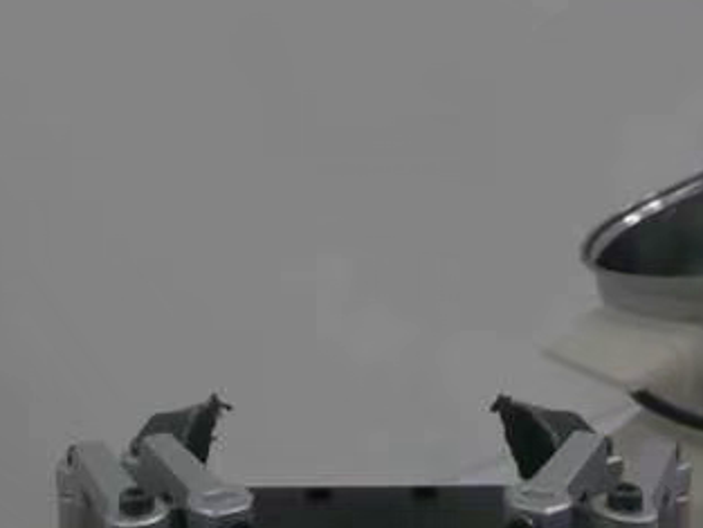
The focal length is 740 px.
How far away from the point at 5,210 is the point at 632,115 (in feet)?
1.766

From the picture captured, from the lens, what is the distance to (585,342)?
344 millimetres

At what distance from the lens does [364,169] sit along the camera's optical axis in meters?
0.630

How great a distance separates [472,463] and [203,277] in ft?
0.997

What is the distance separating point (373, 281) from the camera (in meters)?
0.650

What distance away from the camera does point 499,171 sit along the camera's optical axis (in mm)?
648

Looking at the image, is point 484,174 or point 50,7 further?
point 484,174

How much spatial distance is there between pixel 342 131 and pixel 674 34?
0.989 ft

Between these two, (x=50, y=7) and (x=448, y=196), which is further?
(x=448, y=196)

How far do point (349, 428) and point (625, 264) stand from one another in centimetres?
32.4

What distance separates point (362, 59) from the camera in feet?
2.013

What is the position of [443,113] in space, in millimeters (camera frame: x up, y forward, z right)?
(128, 632, 78)

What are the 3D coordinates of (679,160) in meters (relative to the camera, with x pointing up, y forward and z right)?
(0.092, 0.665, 0.291)

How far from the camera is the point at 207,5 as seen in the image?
1.923 feet

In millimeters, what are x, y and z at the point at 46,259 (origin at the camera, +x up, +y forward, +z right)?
(4, 601, -253)

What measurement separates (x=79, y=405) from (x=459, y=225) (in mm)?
363

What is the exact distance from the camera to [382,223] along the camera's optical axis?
642 millimetres

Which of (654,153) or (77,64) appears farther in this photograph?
(654,153)

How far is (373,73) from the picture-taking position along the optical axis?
0.617m

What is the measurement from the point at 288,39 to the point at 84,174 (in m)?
0.201

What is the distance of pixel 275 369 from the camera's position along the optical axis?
25.65 inches
